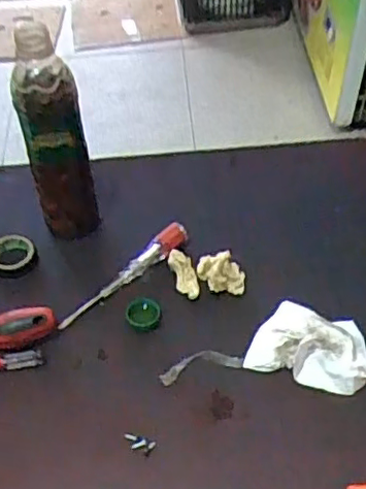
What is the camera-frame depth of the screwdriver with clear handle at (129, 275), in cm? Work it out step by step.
Edges: (57, 328), (185, 229)
True span across the view ~ 16.4 cm
Span in the image = sqrt((185 - 57)**2 + (328 - 229)**2) = 162 px
Focal length ~ 630 px
Distance from the camera = focal length * true span / span in the image = 630 * 16.4 / 162 = 63.8 cm
